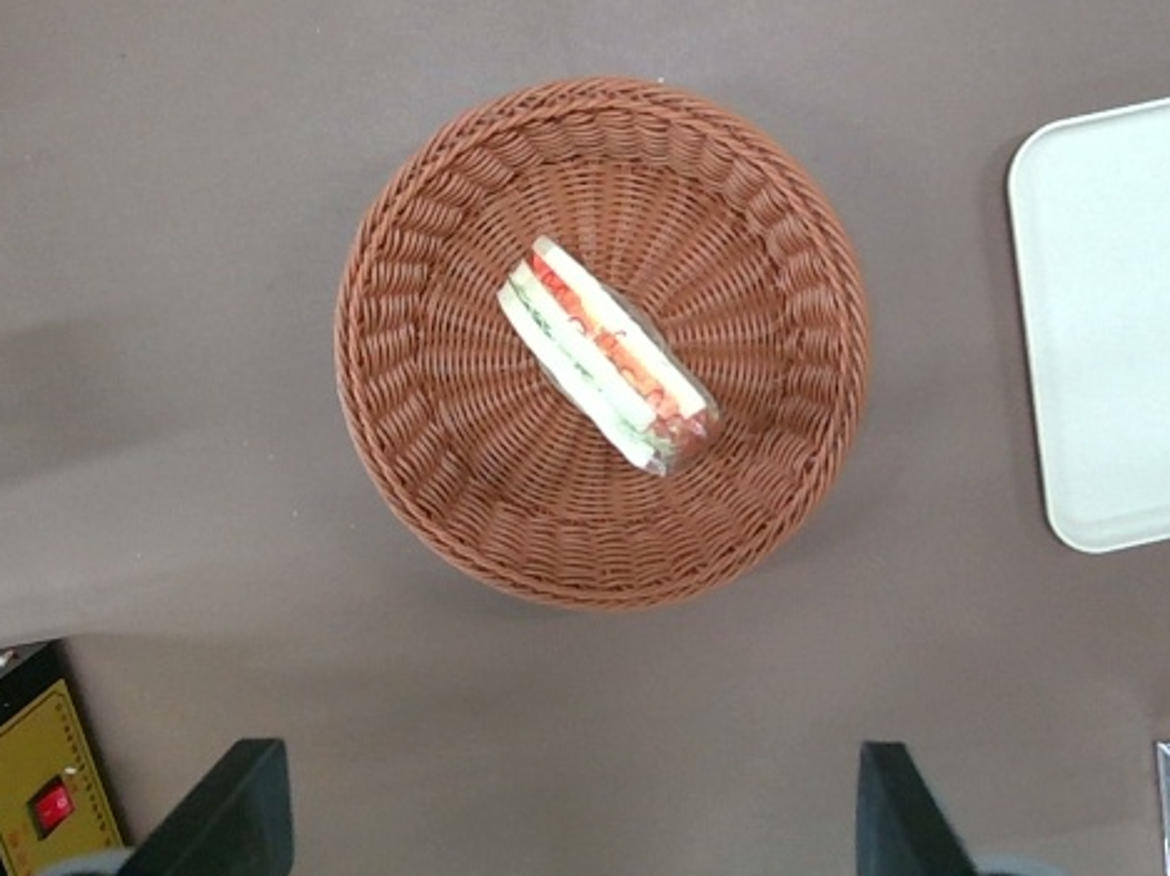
For a 70 centimetres opening, is the basket narrow enough?
yes
Measure the straight-line distance from the basket at x=437, y=447 to the sandwich at x=609, y=358. A rough figure will do. Say it as you would aloud.
fourteen centimetres
Ranking the basket and the sandwich by distance from the camera, which comes out farther?
the basket
